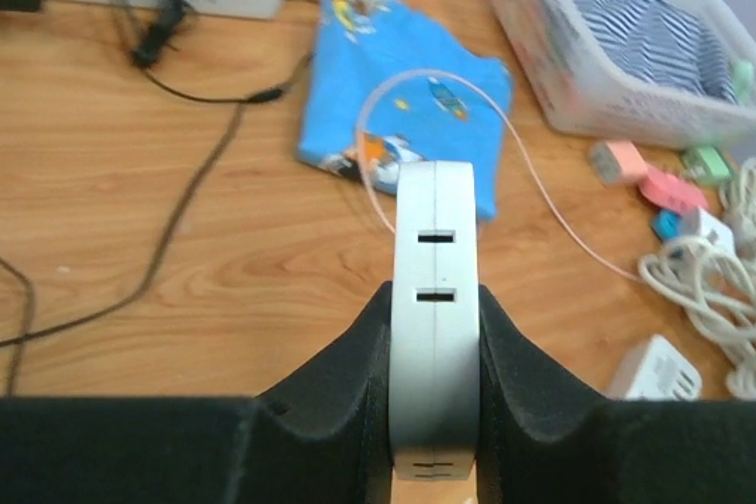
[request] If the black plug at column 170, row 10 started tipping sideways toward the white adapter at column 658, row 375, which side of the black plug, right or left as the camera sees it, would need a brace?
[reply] right
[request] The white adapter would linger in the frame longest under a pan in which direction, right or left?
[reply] right
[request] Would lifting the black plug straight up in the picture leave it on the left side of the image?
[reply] yes
